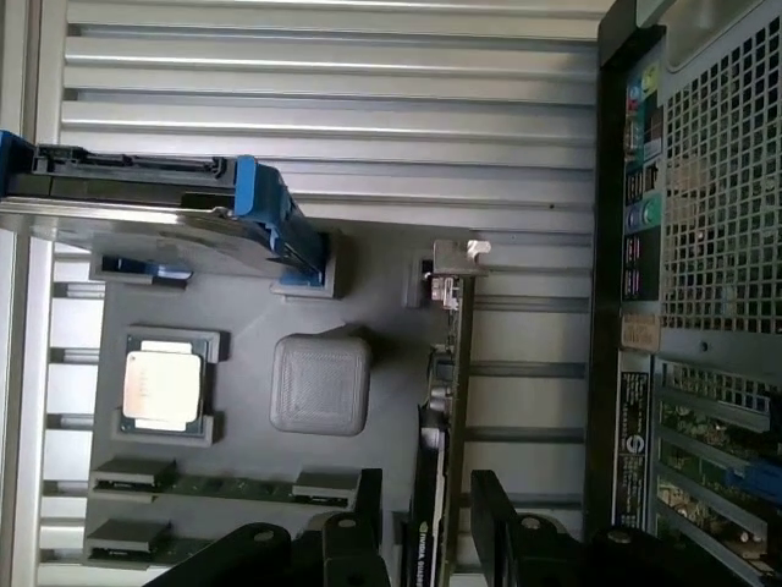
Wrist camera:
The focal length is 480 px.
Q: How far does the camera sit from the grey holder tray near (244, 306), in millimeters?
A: 285 mm
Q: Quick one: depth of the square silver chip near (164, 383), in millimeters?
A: 268 mm
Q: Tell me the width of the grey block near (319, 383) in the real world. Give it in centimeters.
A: 2.9 cm
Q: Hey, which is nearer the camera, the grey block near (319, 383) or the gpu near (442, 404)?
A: the grey block
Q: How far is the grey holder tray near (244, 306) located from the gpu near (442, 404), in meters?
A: 0.137 m
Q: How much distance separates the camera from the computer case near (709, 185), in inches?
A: 7.9 in
